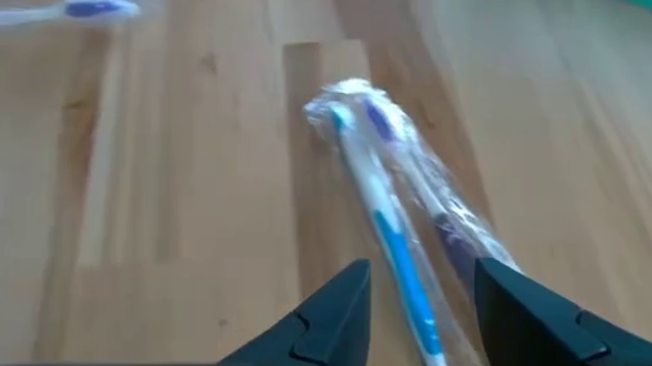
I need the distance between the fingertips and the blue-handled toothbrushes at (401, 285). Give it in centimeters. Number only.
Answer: 6.1
